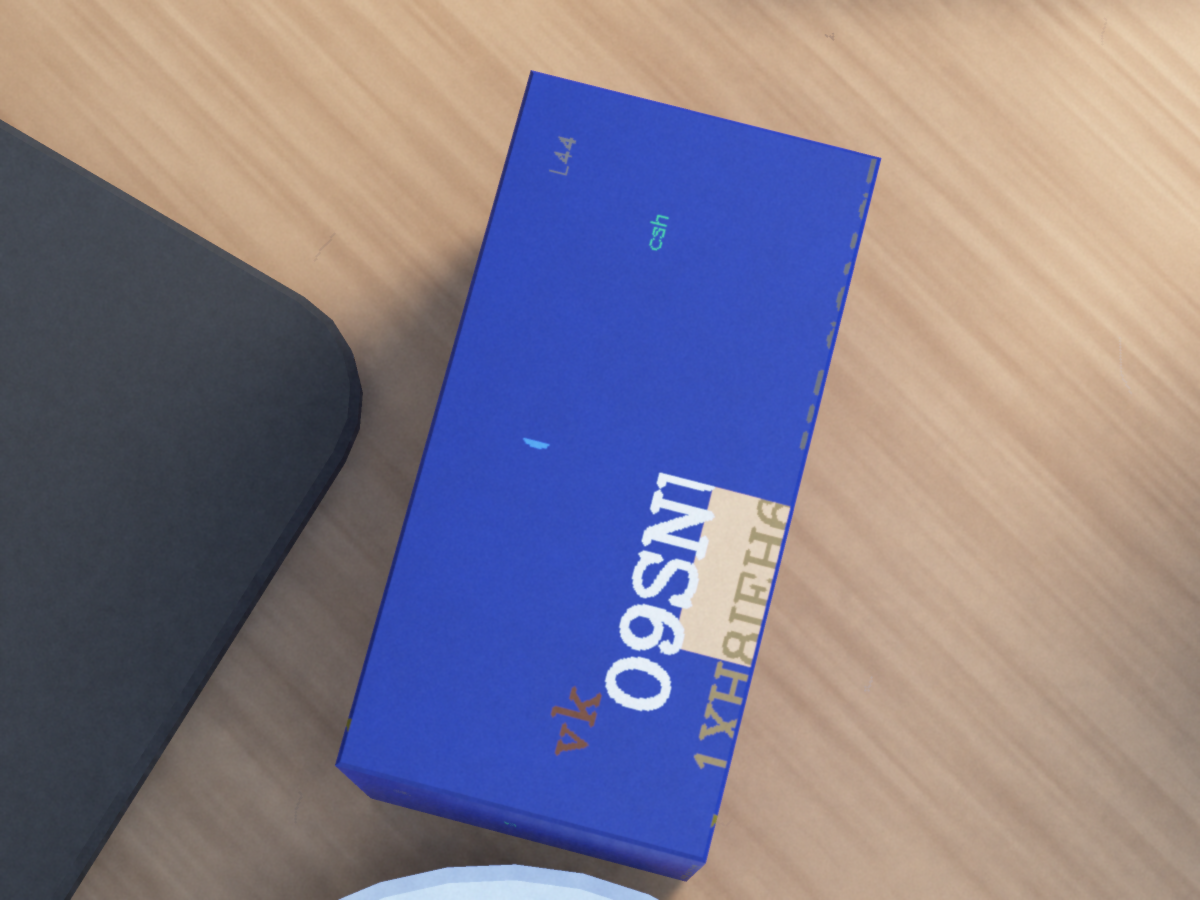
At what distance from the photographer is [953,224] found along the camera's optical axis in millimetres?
553

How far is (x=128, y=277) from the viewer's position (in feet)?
1.767

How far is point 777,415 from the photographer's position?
0.460 metres

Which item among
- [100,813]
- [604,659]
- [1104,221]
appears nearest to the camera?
[604,659]

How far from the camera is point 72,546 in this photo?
0.527m

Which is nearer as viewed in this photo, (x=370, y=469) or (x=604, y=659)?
(x=604, y=659)

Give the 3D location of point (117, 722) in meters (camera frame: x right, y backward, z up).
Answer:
(-0.099, -0.519, -0.056)

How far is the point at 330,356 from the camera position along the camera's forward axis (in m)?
0.535

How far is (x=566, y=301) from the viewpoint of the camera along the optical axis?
18.27 inches

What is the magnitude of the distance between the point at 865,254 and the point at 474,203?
0.086m

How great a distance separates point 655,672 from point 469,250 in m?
0.136

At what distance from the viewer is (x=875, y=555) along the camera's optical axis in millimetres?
538

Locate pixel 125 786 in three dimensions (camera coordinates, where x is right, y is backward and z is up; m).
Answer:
(-0.097, -0.517, -0.069)

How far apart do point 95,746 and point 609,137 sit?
0.165 meters

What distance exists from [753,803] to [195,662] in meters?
0.119

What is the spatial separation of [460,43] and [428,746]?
0.182 m

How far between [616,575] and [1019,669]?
11.9cm

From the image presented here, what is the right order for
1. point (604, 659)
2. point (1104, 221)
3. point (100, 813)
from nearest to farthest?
point (604, 659) < point (100, 813) < point (1104, 221)

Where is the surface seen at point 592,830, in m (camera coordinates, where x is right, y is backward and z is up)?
(-0.001, -0.445, -0.067)

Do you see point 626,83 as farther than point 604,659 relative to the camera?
Yes

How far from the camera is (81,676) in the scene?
52.1 centimetres

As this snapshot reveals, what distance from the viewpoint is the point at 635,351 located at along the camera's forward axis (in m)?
0.462

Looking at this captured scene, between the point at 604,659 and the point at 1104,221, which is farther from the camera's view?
the point at 1104,221
